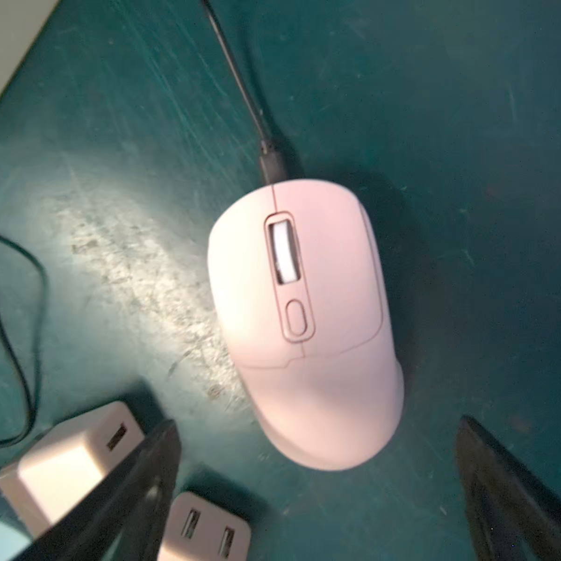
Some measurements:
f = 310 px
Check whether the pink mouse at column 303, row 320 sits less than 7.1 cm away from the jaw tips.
yes
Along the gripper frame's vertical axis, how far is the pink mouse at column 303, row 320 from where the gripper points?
3.0 cm up
